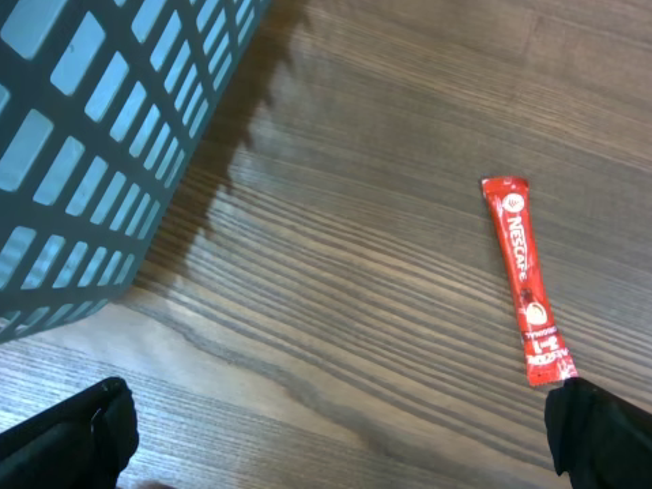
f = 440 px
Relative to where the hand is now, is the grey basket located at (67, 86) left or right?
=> left
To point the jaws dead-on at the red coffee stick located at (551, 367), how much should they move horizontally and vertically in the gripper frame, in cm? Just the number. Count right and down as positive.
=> [14.6, 14.5]
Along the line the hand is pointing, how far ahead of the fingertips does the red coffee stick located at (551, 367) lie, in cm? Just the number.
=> 17.4
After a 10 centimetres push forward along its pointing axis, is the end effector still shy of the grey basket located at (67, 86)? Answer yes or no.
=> No
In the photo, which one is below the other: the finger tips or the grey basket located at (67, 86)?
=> The finger tips
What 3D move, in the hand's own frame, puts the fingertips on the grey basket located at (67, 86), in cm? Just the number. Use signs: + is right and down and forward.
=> [-9.5, -5.5, 8.6]
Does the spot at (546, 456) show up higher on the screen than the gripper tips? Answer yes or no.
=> No
